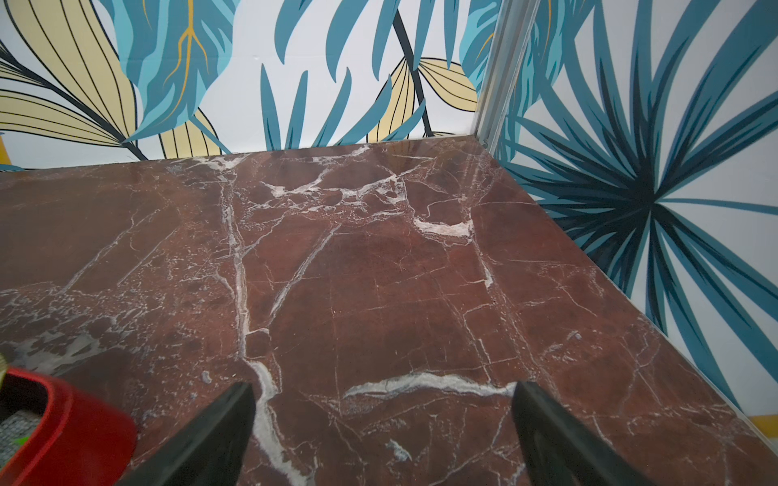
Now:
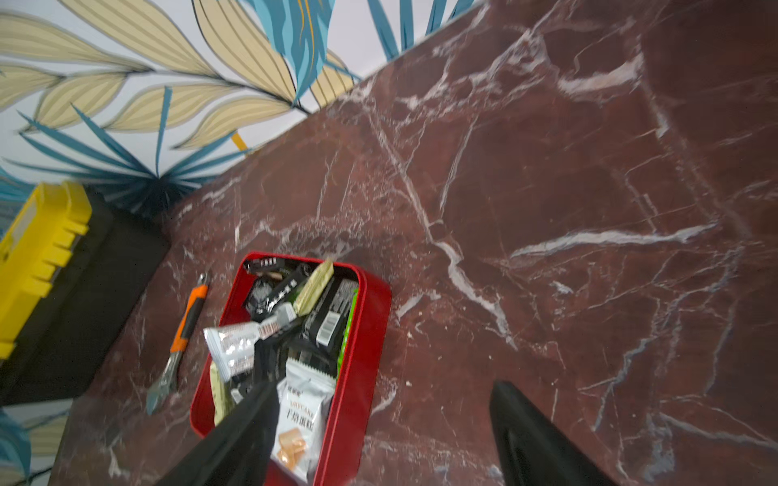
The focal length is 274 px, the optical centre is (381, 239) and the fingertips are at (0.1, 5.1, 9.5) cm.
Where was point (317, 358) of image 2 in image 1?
out of view
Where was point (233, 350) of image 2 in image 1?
out of view
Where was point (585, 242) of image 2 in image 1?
[428, 386]
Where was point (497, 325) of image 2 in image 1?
out of view
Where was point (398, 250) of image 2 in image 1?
[184, 365]
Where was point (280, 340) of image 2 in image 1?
out of view
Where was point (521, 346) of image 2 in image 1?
out of view
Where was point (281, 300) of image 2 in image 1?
out of view
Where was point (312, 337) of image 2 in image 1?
out of view
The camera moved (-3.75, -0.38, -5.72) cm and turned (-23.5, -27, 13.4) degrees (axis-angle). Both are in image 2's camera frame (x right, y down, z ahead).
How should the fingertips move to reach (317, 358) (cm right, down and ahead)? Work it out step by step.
In image 1: out of view, so can't triangulate
Estimated depth: about 26.3 cm
Right of the camera: about -6.2 cm
Down from the camera: about 10.7 cm
Offset = (right, down, depth) - fingertips = (-6.2, 10.7, 26.3) - (0.1, 5.1, 9.5) = (-6.3, 5.6, 16.8) cm
Is that point where the fingertips would close? no
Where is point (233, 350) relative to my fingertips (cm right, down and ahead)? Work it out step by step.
In image 1: out of view, so can't triangulate
Estimated depth: about 29.1 cm
Right of the camera: about -15.8 cm
Down from the camera: about 11.1 cm
Offset = (right, down, depth) - fingertips = (-15.8, 11.1, 29.1) - (0.1, 5.1, 9.5) = (-15.9, 6.0, 19.6) cm
Is that point where the fingertips would close? no
